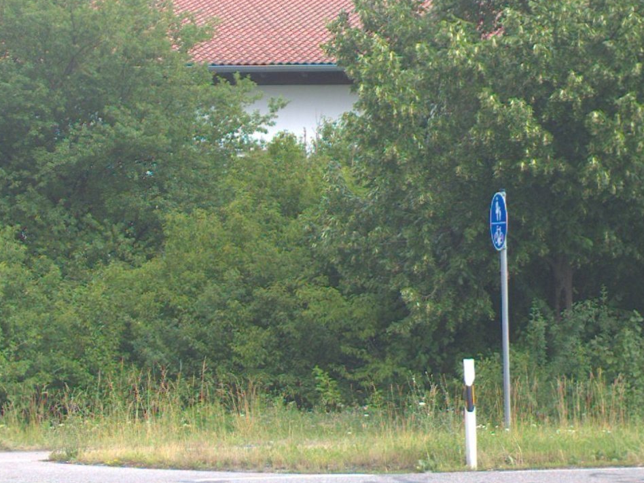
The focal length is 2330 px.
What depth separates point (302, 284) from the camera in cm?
3244

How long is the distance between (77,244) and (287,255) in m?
4.46

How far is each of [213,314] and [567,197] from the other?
5.98m

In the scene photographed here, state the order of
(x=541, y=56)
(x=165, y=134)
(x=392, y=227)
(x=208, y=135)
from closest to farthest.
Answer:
(x=541, y=56) < (x=392, y=227) < (x=165, y=134) < (x=208, y=135)

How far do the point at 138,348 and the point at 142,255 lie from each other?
6.38 feet

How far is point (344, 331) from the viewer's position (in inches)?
1255

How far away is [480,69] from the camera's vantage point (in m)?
29.1

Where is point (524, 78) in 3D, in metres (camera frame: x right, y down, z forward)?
(2.58, -2.06, 29.71)

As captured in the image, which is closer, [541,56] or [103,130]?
[541,56]

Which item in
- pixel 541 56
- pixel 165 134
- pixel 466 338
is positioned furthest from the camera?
pixel 165 134

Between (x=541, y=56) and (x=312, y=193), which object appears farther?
(x=312, y=193)

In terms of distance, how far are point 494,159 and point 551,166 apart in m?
0.87

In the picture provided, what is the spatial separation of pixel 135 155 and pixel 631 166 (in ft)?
32.3

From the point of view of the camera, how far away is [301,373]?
105ft

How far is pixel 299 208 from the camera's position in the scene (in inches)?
1413

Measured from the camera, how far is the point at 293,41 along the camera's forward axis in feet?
157

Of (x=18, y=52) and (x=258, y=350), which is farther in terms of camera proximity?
(x=18, y=52)

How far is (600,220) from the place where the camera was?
29885 millimetres

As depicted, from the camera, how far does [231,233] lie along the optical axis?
3416 centimetres

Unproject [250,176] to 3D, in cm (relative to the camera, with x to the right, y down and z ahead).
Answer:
(-116, -106, 3798)

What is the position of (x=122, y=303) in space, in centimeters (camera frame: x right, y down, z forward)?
(-283, 87, 3303)

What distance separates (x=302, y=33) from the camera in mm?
49210

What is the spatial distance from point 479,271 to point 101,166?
8191 mm
